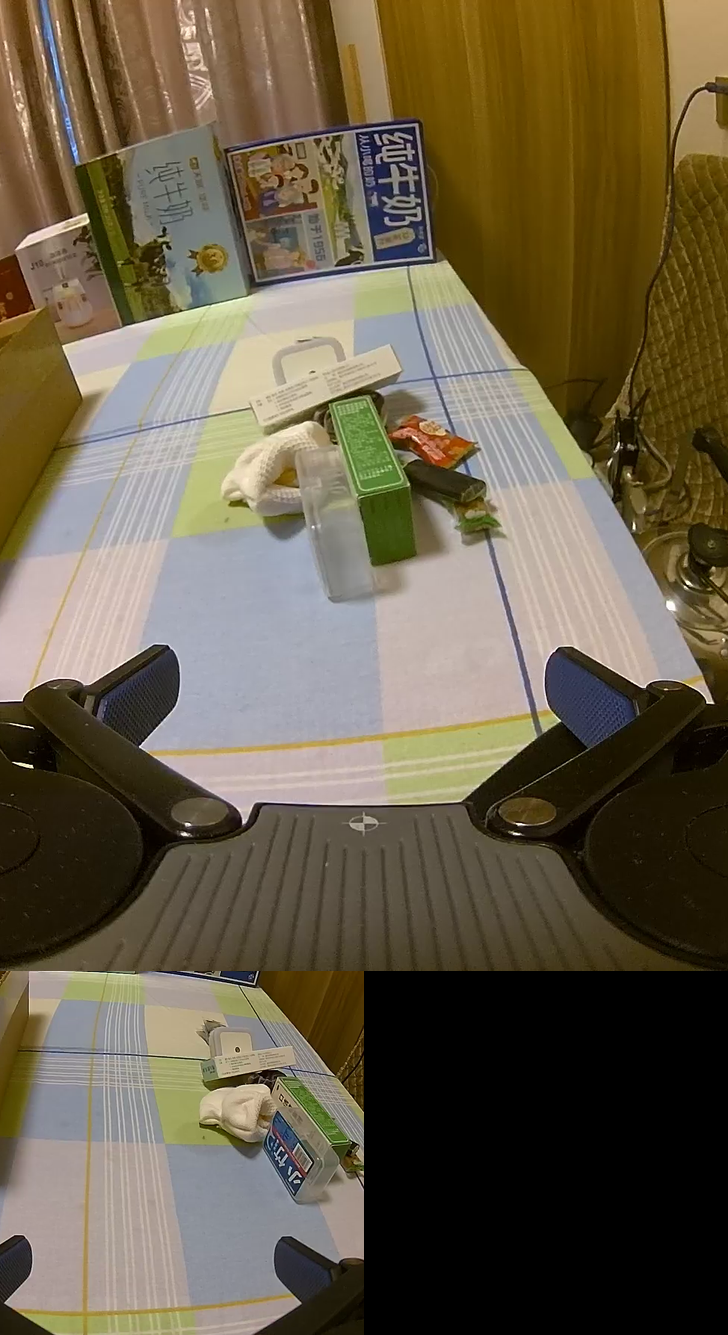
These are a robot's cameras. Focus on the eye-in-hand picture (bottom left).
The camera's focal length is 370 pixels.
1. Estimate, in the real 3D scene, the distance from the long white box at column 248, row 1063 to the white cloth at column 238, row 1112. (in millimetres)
Approx. 105 millimetres.
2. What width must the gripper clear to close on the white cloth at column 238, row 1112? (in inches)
Approx. 3.0 inches.
